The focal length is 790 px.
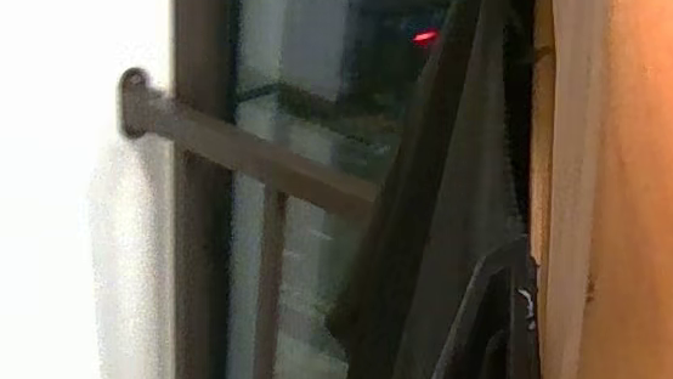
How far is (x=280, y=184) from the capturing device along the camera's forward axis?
0.808 metres

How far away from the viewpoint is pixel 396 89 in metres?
0.807

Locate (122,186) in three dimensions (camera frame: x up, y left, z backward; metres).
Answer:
(0.000, 0.240, -0.997)

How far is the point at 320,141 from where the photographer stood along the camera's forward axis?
88.0 cm

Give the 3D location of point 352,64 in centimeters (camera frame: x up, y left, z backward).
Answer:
(12.5, -2.0, -84.0)

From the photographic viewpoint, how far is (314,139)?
885 millimetres

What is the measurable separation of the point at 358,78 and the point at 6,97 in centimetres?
33.7

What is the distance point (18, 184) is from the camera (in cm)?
91.5

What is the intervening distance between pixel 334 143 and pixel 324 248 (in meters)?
0.111

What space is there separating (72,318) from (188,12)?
40.5 cm

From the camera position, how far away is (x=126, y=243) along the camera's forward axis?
3.414ft

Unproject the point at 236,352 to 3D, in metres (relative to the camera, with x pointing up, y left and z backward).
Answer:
(-0.217, 0.130, -1.088)

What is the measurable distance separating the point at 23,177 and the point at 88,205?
8.4cm

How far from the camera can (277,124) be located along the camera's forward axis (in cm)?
91.4

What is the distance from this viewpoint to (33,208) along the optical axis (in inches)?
36.98

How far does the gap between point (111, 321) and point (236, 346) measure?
15.6cm

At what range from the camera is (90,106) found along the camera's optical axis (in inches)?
36.44
